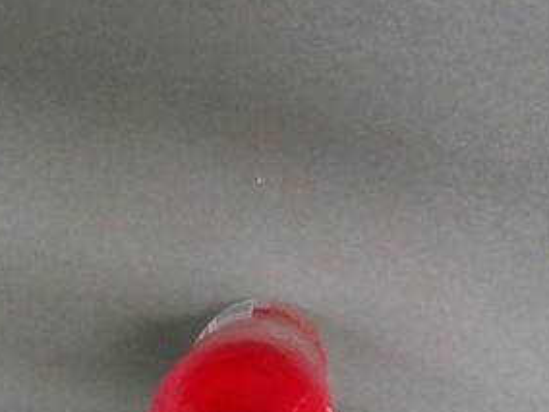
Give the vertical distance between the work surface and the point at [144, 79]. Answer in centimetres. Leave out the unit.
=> 0.0
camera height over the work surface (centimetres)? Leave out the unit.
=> 30.1
